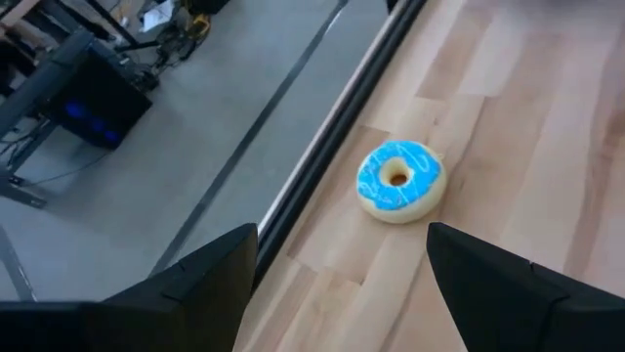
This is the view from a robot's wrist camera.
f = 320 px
Sideways move to line up with the donut located at 402,177, please. (Unit: metres)
right: 0.07 meters
Along the approach direction, how far is the donut located at 402,177 past the fingertips? (Unit: metres)
roughly 0.19 meters
